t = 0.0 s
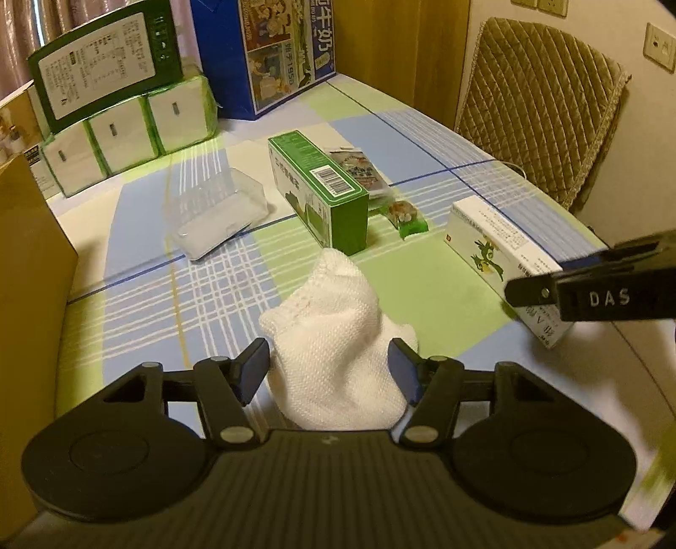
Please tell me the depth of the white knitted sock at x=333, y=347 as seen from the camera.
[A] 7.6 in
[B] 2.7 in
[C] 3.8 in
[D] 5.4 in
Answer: [D] 5.4 in
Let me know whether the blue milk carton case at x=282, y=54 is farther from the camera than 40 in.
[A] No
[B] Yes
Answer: [A] No
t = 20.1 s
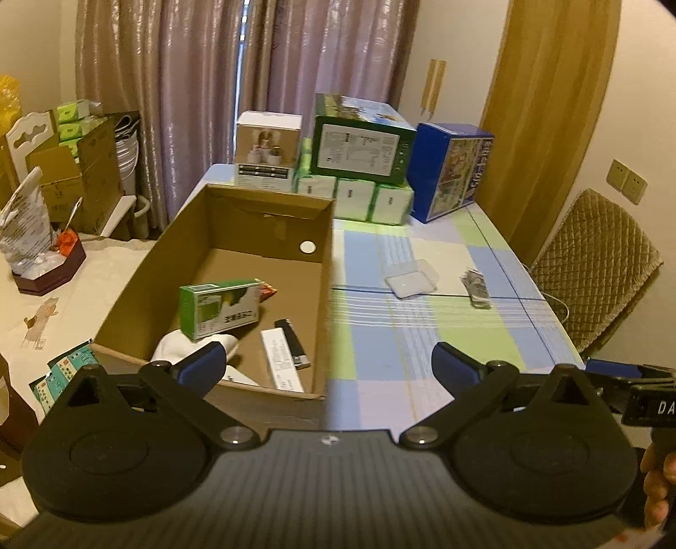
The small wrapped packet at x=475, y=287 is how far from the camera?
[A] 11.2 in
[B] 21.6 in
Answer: [B] 21.6 in
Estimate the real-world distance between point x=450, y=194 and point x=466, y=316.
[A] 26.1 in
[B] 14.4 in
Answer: [B] 14.4 in
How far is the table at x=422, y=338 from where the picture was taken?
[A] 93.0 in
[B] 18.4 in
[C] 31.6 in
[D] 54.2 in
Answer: [B] 18.4 in
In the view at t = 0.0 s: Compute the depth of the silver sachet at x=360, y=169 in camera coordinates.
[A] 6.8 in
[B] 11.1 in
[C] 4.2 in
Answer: [B] 11.1 in
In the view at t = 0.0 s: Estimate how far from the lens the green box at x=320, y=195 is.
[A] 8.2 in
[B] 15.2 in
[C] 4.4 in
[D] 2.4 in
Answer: [A] 8.2 in
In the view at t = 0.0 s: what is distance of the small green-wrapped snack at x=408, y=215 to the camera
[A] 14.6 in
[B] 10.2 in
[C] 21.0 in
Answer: [B] 10.2 in
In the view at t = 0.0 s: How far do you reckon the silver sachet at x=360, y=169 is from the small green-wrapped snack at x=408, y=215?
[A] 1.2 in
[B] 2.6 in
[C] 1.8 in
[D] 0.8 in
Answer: [B] 2.6 in
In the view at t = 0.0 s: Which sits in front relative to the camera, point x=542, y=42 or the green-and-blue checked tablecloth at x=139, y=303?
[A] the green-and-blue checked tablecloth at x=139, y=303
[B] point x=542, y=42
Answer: [A] the green-and-blue checked tablecloth at x=139, y=303
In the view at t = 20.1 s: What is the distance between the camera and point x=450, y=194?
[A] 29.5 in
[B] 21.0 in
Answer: [A] 29.5 in
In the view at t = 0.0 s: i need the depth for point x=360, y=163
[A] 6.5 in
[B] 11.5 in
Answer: [B] 11.5 in
